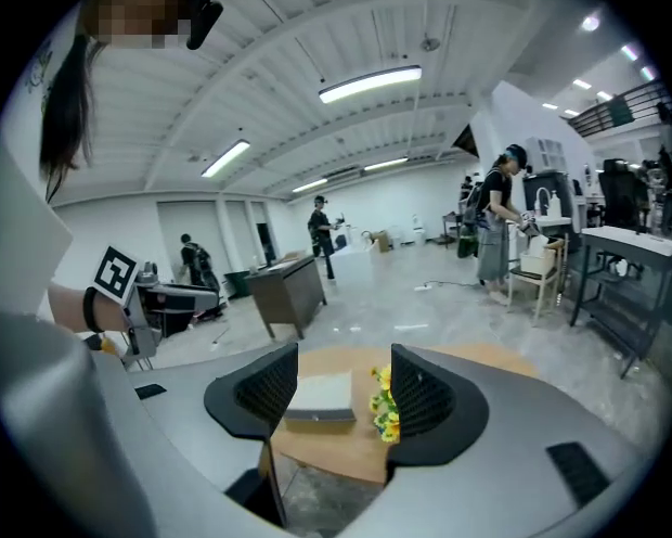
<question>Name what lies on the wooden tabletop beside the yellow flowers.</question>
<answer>A whitish, box-like object lies on the tabletop next to the yellow flowers.</answer>
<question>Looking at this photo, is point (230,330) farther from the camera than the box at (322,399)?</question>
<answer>Yes</answer>
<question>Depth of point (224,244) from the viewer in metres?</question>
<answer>About 3.91 meters</answer>
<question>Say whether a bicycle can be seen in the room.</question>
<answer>No, there is no bicycle in view.</answer>
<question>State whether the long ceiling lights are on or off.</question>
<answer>They are on.</answer>
